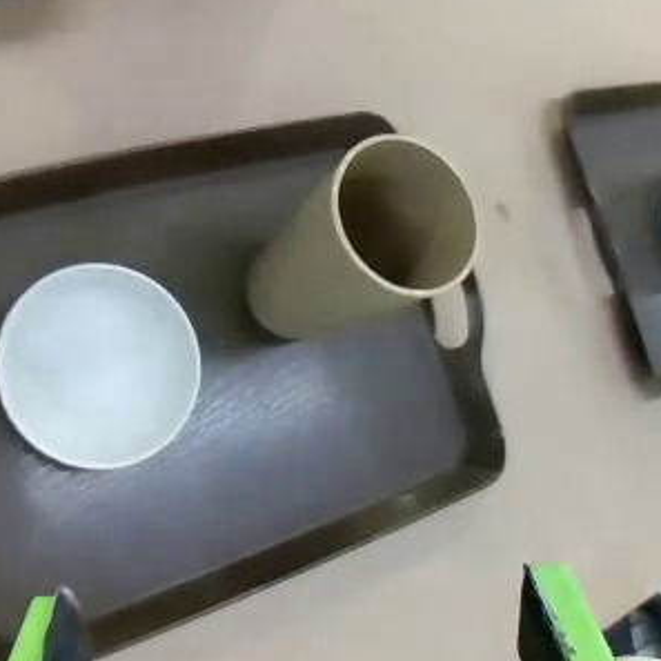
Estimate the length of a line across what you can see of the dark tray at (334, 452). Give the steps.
Actual span ~ 28.5 cm
Edge pixels: (131, 155), (237, 594)
Apparent span = sqrt((237 - 131)**2 + (594 - 155)**2) = 452 px
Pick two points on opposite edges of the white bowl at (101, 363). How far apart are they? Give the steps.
Actual span ~ 11.8 cm
Edge pixels: (97, 263), (97, 470)
Apparent span = 470 - 263 = 207 px
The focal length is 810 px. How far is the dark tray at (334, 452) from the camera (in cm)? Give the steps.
Depth = focal length * actual span / apparent span = 810 * 28.5 / 452 = 51.1 cm
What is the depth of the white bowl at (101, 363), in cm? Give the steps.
Depth = focal length * actual span / apparent span = 810 * 11.8 / 207 = 46.2 cm
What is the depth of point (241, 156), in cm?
54.3
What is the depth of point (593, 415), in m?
0.66
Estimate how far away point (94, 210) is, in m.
0.50
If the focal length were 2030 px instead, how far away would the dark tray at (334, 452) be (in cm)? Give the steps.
Depth = focal length * actual span / apparent span = 2030 * 28.5 / 452 = 128.0 cm
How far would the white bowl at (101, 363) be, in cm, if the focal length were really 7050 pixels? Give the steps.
Depth = focal length * actual span / apparent span = 7050 * 11.8 / 207 = 401.9 cm
